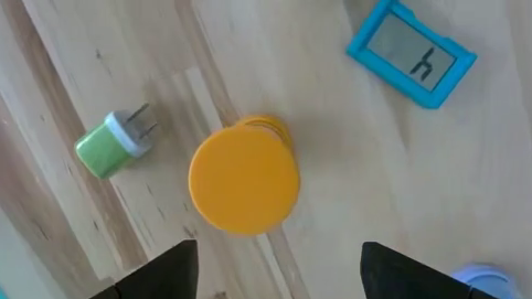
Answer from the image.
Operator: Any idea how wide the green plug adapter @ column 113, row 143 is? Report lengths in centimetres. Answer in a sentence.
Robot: The width across the green plug adapter @ column 113, row 143 works out to 3 cm.
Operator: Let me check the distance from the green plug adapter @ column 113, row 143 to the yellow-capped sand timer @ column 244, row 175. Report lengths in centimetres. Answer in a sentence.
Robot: A string stretched from the green plug adapter @ column 113, row 143 to the yellow-capped sand timer @ column 244, row 175 would measure 11 cm.
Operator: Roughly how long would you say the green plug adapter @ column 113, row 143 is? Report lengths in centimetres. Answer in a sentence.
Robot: In the real world, the longest dimension of the green plug adapter @ column 113, row 143 is about 5 cm.
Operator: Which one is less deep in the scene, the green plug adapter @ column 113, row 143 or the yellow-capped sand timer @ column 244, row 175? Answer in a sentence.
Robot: Of the green plug adapter @ column 113, row 143 and the yellow-capped sand timer @ column 244, row 175, nearest the camera position is the yellow-capped sand timer.
